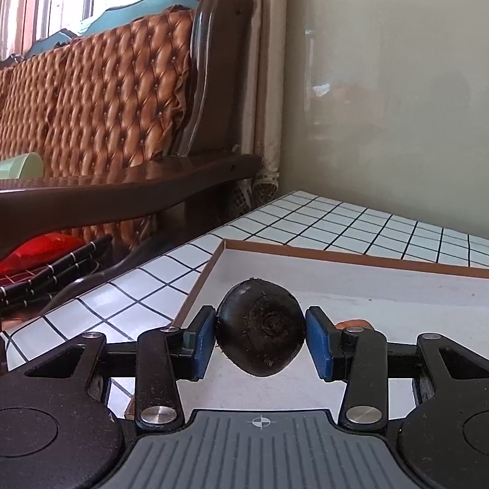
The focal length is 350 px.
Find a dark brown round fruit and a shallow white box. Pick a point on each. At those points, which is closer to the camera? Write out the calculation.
Dark brown round fruit: pixel (261, 326), depth ≈ 13.6 cm
Shallow white box: pixel (355, 276), depth ≈ 32.6 cm
Depths: 13.6 < 32.6
Closer: dark brown round fruit
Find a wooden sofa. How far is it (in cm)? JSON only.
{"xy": [98, 94], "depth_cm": 65.4}
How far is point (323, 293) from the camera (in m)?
0.335
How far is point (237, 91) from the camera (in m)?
0.631
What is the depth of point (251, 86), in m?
0.635
